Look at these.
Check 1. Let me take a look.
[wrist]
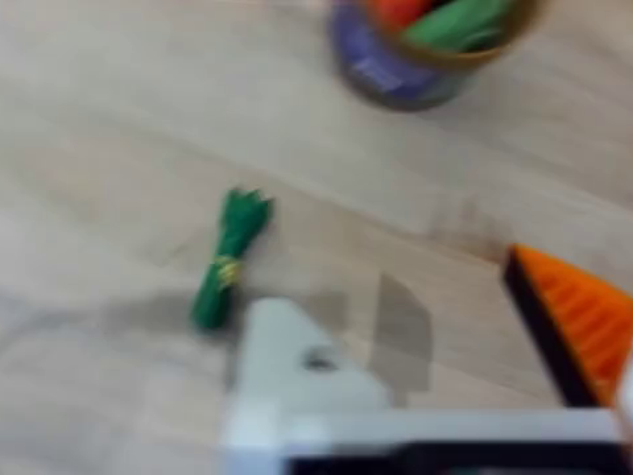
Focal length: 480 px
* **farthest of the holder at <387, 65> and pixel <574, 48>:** Pixel <574, 48>.
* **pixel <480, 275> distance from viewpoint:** 38.7 centimetres.
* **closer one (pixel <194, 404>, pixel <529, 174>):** Pixel <194, 404>.
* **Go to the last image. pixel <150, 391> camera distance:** 33.0 centimetres.
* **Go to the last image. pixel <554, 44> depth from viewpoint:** 43.4 centimetres.
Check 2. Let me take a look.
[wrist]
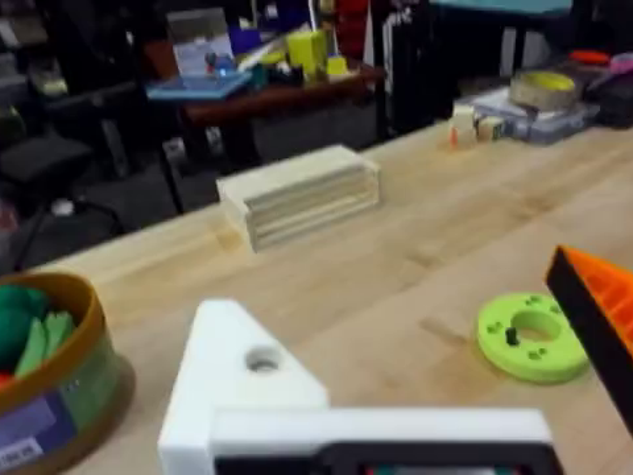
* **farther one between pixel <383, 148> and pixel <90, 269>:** Pixel <383, 148>.
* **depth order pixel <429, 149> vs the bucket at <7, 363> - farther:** Pixel <429, 149>.
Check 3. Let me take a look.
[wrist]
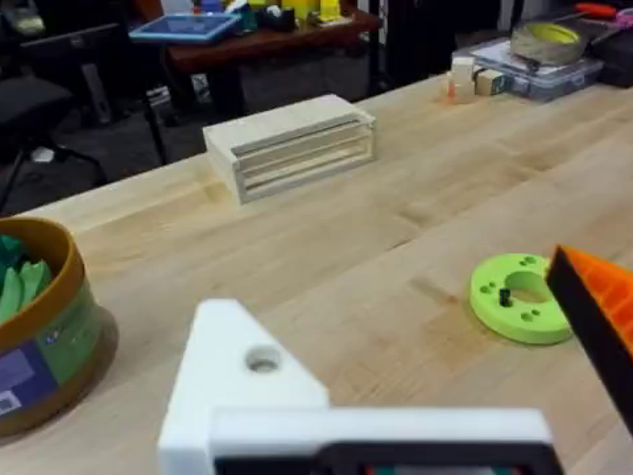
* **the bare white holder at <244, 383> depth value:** 14.7 centimetres.
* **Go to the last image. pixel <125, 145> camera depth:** 280.0 centimetres.
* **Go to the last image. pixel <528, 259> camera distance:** 40.6 centimetres.
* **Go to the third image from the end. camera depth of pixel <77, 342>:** 32.8 centimetres.
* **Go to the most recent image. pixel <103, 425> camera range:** 33.3 centimetres.
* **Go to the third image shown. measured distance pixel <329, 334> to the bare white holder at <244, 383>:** 23.9 centimetres.
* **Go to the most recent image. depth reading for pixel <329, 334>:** 38.1 centimetres.
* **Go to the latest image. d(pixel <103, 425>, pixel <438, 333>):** 25.1 centimetres.
